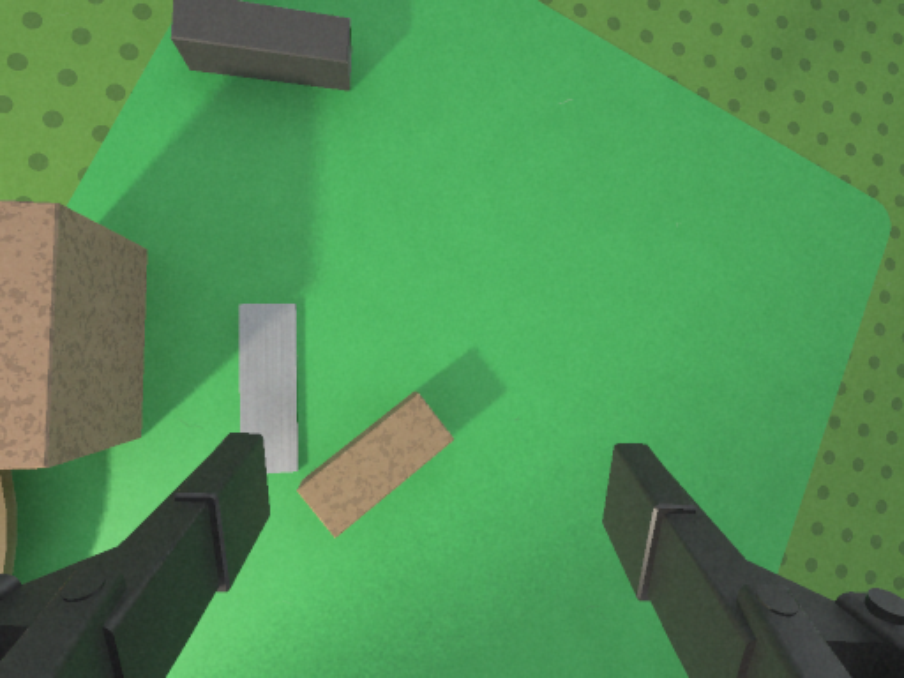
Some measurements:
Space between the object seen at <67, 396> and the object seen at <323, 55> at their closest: 0.094 m
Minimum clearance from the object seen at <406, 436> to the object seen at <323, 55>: 0.165 m
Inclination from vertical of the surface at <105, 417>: 0 degrees
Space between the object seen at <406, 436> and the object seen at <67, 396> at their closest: 0.079 m
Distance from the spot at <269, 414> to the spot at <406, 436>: 0.071 m
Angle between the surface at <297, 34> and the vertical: 90 degrees
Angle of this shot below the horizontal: 79 degrees
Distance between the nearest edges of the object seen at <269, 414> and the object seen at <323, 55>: 0.117 m
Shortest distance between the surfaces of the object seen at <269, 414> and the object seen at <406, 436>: 0.005 m
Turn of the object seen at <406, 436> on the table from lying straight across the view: 38 degrees
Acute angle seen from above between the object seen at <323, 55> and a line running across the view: 2 degrees
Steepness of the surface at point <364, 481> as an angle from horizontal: 0 degrees
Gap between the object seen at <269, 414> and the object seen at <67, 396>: 0.044 m
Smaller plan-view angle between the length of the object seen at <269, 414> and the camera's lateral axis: 88 degrees
